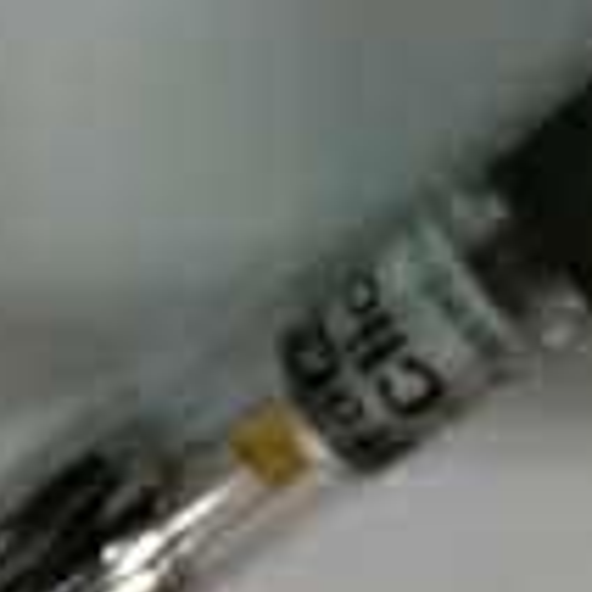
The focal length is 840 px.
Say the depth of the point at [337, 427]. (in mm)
54 mm.
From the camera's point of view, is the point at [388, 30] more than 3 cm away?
yes
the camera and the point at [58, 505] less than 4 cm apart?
no
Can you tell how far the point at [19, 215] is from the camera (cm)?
The camera is 6.2 cm from the point at [19, 215].
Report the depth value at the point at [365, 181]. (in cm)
The point at [365, 181] sits about 5.8 cm away.
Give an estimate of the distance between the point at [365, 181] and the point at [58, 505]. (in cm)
Straight line: 3.5 cm.
